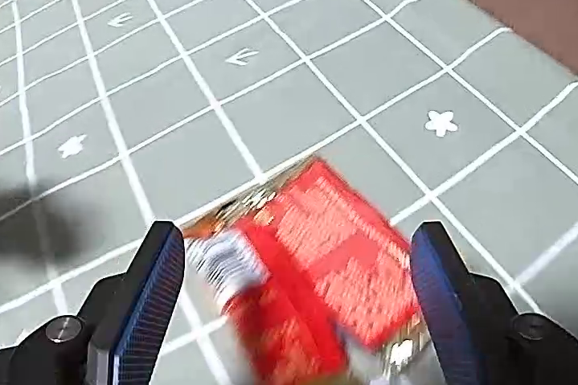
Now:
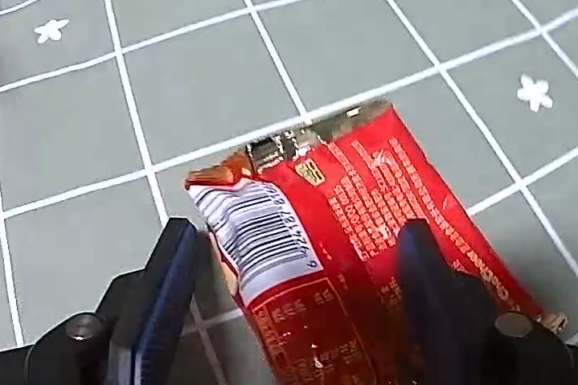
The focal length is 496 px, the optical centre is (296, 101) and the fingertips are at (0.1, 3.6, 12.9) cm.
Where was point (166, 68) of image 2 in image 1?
[159, 160]
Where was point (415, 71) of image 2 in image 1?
[341, 127]
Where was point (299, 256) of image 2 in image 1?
[256, 273]
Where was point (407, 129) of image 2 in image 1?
[335, 171]
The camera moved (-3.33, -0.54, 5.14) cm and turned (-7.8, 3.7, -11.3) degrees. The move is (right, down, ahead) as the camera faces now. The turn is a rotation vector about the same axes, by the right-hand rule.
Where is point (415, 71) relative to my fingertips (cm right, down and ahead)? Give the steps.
Match in image 1: (341, 127)
Lens distortion: small
With the camera's turn undone = (341, 127) rotated by (7.8, -3.7, 11.3) degrees = (310, 65)
Parallax in x = 310 - 415 = -105 px
Pixels from centre = 310 - 296 = 14 px
Depth = (focal length · move right - pixels from centre · move ahead) / parallax = (496 · (-3.33) - 14 · 5.14) / (-105) = (-1651.68 - 71.96) / (-105) = -1723.64 / (-105) = 16.4 cm
Right of the camera = (x - centre x) · depth / focal length = (415 - 296) · 16.4 / 496 = 3.9 cm
Down from the camera = (y - centre y) · depth / focal length = (71 - 101) · 16.4 / 496 = -1.0 cm
Offset = (right, down, depth) - fingertips = (3.9, -1.0, 16.4) - (0.1, 3.6, 12.9) = (3.8, -4.6, 3.5) cm
Between the fingers? no
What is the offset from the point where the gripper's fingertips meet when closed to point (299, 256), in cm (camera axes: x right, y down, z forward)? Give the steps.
Match in image 1: (256, 273)
Lens distortion: small
With the camera's turn undone = (256, 273) rotated by (7.8, -3.7, 11.3) degrees = (200, 188)
Parallax in x = 200 - 299 = -99 px
Pixels from centre = 200 - 296 = -96 px
Depth = (focal length · move right - pixels from centre · move ahead) / parallax = (496 · (-3.33) - (-96) · 5.14) / (-99) = (-1651.68 - (-493.44)) / (-99) = -1158.24 / (-99) = 11.7 cm
Right of the camera = (x - centre x) · depth / focal length = (299 - 296) · 11.7 / 496 = 0.1 cm
Down from the camera = (y - centre y) · depth / focal length = (256 - 101) · 11.7 / 496 = 3.7 cm
Offset = (right, down, depth) - fingertips = (0.1, 3.7, 11.7) - (0.1, 3.6, 12.9) = (0.0, 0.1, -1.2) cm
Between the fingers? yes
